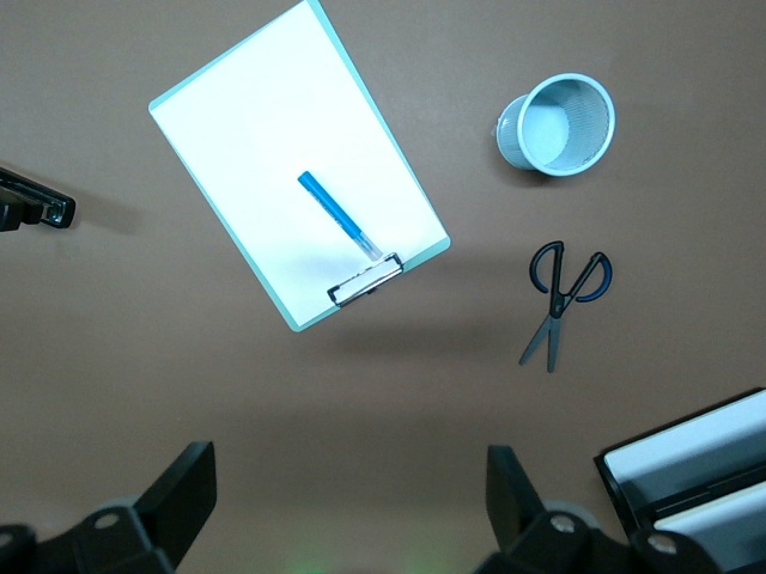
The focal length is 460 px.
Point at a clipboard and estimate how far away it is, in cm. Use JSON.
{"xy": [280, 108], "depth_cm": 51.3}
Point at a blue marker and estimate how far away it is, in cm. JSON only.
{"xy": [306, 179], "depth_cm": 52.0}
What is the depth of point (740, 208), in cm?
53.1
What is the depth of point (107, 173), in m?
0.533
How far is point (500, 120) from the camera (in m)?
0.504
